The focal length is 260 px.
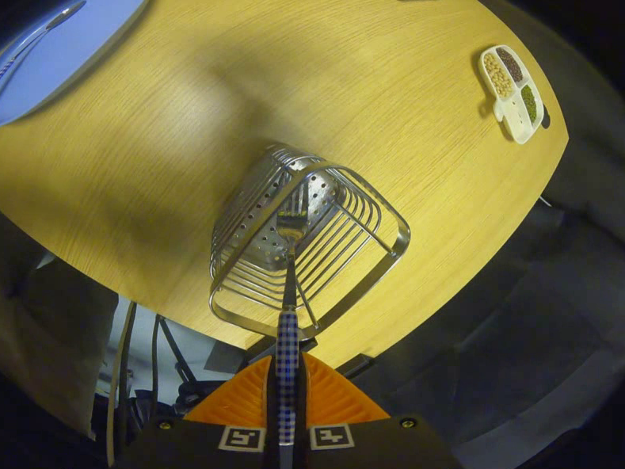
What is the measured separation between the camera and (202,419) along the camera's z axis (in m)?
0.06

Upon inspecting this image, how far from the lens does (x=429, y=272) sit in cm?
31.9

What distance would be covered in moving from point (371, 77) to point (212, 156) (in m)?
0.15

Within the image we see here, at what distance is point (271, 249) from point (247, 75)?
170 millimetres

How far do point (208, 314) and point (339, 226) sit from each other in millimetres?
170

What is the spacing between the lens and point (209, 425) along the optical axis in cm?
5.6

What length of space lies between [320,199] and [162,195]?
13.0 cm

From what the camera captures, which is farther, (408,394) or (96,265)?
(408,394)

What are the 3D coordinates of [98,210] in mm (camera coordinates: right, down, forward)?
(-177, -29, 163)

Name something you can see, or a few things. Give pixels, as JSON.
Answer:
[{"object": "chrome wire cutlery holder", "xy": [322, 222]}, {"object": "blue oval plate", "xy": [93, 43]}]

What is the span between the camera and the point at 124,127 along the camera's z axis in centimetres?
14.3

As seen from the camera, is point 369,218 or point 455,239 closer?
point 369,218

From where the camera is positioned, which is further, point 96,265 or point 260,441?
point 96,265

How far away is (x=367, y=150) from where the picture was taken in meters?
0.21

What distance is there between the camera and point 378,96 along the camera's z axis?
19.0 cm

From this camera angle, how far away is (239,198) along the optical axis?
19.1 centimetres

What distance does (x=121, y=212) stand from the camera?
17.2cm

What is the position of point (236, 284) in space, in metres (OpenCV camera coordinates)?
(-0.074, 0.056, 0.242)
